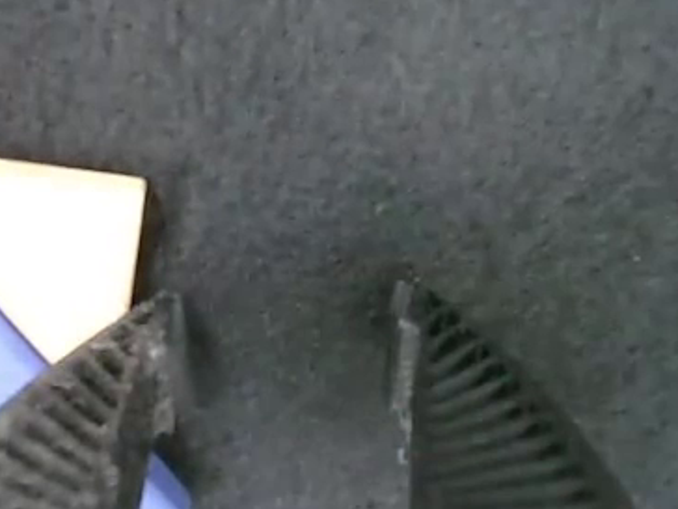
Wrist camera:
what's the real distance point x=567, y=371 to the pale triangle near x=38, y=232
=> 8.0 centimetres
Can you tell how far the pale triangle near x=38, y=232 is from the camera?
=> 10.8 centimetres
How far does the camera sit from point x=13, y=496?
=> 8.9 centimetres
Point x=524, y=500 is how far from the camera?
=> 8.9 centimetres
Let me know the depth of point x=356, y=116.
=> 11.4 centimetres
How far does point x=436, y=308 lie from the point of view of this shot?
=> 11.7 centimetres
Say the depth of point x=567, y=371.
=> 13.3 centimetres
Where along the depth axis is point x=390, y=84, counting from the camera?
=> 11.4 centimetres
